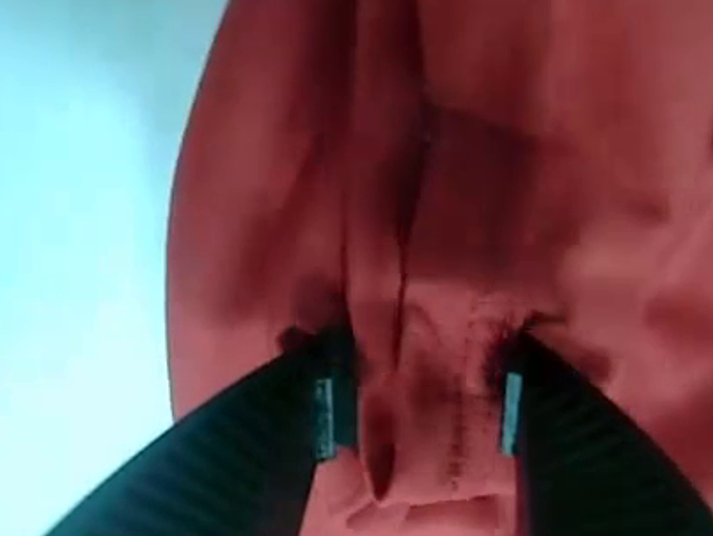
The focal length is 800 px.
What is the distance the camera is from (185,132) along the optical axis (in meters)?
0.136

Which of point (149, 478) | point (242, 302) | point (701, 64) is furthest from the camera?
point (242, 302)

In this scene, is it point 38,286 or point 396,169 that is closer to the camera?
point 396,169

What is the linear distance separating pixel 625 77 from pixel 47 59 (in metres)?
0.095

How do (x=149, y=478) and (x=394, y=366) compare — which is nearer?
(x=149, y=478)

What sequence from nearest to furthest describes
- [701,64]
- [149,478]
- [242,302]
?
[149,478], [701,64], [242,302]

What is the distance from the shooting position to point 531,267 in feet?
0.429

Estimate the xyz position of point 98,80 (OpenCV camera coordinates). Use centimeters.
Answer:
(-4.4, -3.2, 13.7)

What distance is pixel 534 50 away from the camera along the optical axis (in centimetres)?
12.1

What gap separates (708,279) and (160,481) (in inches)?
3.78

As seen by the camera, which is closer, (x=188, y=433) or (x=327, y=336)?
(x=188, y=433)

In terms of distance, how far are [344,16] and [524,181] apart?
39 millimetres

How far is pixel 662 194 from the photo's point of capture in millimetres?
126

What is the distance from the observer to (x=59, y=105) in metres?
0.140

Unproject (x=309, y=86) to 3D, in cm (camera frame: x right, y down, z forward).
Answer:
(-0.8, -2.9, 12.9)

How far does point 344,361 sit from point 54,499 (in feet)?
0.304

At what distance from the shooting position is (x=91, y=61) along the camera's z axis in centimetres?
13.6

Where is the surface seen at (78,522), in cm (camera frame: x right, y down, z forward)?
(-3.0, 2.7, 8.9)

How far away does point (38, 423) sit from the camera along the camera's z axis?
6.91 inches

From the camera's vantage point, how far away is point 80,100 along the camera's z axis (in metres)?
0.139

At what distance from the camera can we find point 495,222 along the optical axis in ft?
0.426
